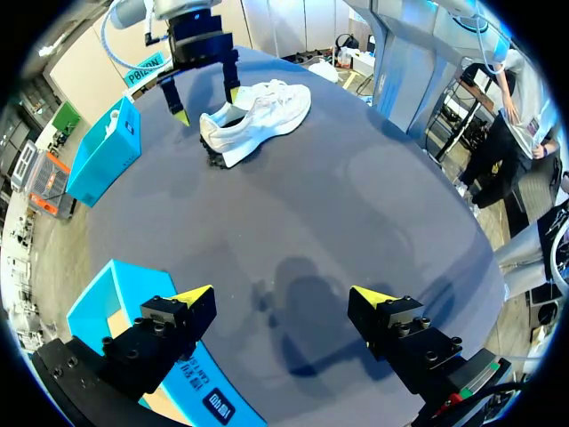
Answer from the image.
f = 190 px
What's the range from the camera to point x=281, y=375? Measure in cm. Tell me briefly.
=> 23.1 cm or so.
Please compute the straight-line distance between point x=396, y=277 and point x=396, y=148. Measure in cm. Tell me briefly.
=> Approximately 29.2 cm.
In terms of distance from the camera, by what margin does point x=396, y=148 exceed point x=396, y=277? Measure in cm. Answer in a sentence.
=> Point x=396, y=148 is farther by 9.3 cm.
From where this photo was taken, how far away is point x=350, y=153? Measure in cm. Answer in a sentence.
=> That's 36.6 cm.
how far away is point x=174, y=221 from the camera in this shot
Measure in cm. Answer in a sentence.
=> The camera is 35.1 cm from point x=174, y=221.
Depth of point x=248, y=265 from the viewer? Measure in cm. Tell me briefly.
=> About 30.5 cm from the camera.
